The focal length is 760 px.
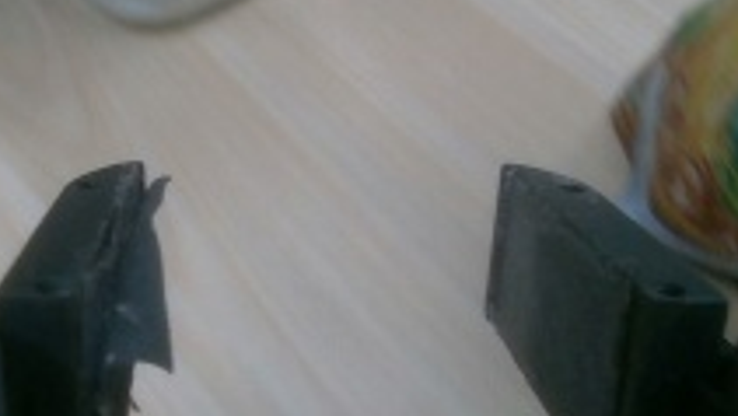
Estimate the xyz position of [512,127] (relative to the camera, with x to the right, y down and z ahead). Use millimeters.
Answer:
(38, -22, 212)

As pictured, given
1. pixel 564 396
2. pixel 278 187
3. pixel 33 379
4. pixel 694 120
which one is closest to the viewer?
pixel 33 379

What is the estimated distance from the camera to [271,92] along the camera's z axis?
21.0cm

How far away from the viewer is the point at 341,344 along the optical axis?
0.169m

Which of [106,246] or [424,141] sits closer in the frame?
[106,246]

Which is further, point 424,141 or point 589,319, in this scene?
point 424,141

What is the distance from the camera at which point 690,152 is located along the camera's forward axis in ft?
0.534

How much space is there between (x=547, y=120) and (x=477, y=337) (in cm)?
7.1

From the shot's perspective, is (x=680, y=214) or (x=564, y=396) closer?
(x=564, y=396)

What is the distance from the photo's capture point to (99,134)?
0.637 feet

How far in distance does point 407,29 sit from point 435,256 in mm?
80

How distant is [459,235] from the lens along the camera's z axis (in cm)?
18.9

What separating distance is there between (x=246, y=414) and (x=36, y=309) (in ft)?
0.317

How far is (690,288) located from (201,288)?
4.63 inches

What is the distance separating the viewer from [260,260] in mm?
178

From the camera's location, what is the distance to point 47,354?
0.218ft

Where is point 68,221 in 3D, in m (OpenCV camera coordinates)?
(-0.033, 0.002, 0.080)

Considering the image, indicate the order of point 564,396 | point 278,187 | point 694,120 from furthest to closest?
point 278,187
point 694,120
point 564,396

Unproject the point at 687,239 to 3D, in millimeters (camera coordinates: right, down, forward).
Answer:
(65, 6, 169)

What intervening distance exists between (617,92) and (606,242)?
15.2 centimetres

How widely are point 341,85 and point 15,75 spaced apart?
0.305 feet

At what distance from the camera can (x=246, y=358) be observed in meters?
0.164

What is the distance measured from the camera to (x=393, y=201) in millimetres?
193
